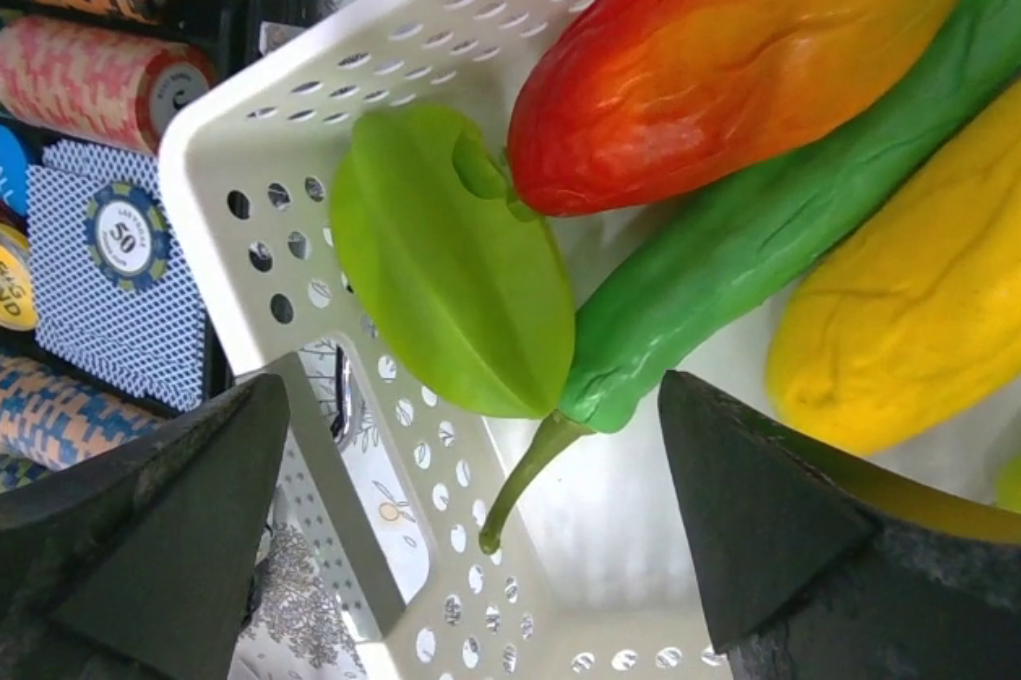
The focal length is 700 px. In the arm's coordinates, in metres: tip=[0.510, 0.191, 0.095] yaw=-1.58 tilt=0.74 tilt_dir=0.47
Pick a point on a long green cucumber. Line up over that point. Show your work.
Long green cucumber: at (763, 221)
Where the gripper would land: (528, 338)
Error right in the picture: about 0.054 m
Error up in the picture: about 0.030 m
Picture right, in the arm's axes = (cos(yaw), sin(yaw)) = (cos(-1.58), sin(-1.58)) = (-0.009, -1.000)
Picture up, in the arm's axes = (-sin(yaw), cos(yaw)) = (1.000, -0.009)
Move = error right * picture right + error up * picture up = 0.054 * (-0.009, -1.000) + 0.030 * (1.000, -0.009) = (0.030, -0.054) m
Target = tip + move = (0.510, 0.191) + (0.030, -0.054) = (0.540, 0.137) m
Length of the move = sqrt(0.030^2 + (-0.054)^2) = 0.062 m
Already lined up (within 0.02 m)? 0.062 >= 0.02, so no
